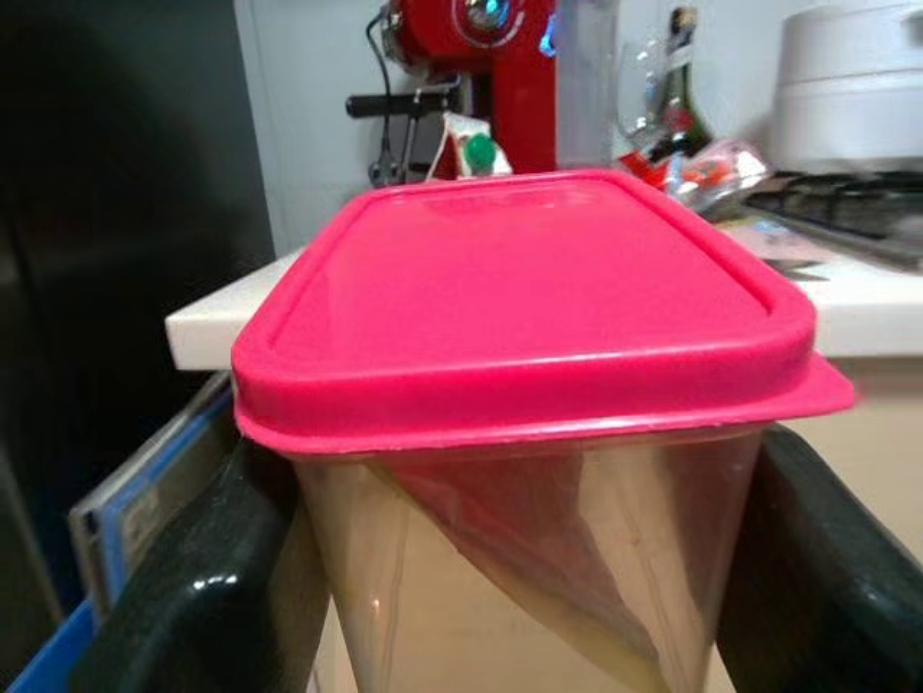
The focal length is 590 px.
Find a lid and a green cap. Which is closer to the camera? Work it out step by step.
Lid: pixel (550, 306), depth: about 6.8 cm
Green cap: pixel (479, 147), depth: about 52.0 cm
Depths: 6.8 < 52.0
Closer: lid
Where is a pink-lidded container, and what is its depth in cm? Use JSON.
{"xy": [517, 378], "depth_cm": 5.6}
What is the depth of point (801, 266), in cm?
39.9
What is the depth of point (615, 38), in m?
0.652
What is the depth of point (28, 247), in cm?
43.3
